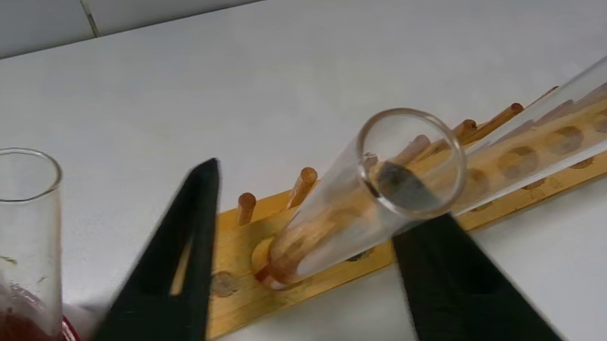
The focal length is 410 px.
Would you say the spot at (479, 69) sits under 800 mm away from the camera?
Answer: yes
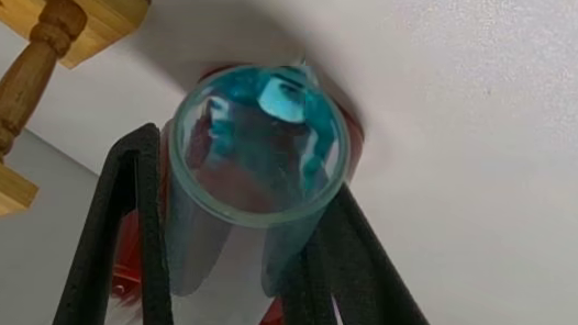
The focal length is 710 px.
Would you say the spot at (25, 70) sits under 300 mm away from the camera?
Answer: yes
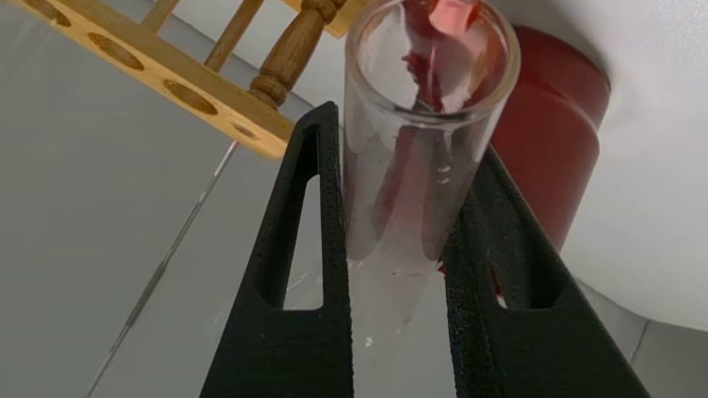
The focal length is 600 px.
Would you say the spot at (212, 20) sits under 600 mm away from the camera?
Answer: yes
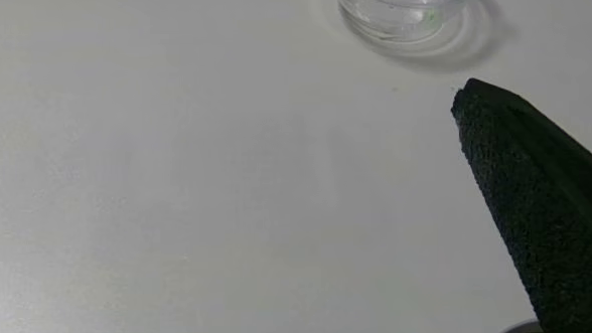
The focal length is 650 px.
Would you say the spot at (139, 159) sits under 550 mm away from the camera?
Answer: yes
